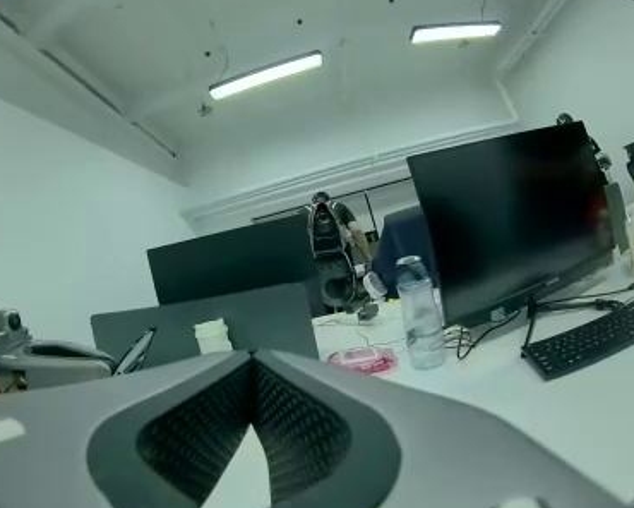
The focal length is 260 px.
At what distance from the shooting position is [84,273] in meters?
1.548

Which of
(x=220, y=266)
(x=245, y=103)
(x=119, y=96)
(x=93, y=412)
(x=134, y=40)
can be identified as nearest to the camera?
(x=93, y=412)

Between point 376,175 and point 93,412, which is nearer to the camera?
point 93,412

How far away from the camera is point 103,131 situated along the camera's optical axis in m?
2.013

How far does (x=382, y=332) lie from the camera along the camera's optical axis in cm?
91.8

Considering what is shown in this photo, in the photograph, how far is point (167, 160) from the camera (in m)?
3.330

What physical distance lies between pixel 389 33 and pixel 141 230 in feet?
12.682

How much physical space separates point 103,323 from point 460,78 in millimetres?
5068

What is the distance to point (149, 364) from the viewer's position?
707mm

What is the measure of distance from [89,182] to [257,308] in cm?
231.4

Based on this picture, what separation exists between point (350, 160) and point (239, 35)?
2.134 meters

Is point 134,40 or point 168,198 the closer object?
point 134,40

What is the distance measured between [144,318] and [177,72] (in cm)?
303.6

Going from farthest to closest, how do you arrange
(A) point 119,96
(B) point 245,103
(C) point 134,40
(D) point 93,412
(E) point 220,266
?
(B) point 245,103, (A) point 119,96, (C) point 134,40, (E) point 220,266, (D) point 93,412

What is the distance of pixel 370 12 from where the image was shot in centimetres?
232.0

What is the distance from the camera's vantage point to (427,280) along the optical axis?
0.595 metres

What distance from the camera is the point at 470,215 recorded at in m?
0.545

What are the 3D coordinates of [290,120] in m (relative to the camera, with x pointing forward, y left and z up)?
(3.546, 0.335, 1.974)

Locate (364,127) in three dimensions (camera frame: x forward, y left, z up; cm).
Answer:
(354.5, -74.0, 179.3)

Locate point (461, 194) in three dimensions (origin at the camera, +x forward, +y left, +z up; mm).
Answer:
(542, -318, 120)

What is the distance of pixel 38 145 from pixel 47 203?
20.91 inches

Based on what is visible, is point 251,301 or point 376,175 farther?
point 376,175

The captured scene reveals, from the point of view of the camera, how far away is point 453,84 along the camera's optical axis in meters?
3.458
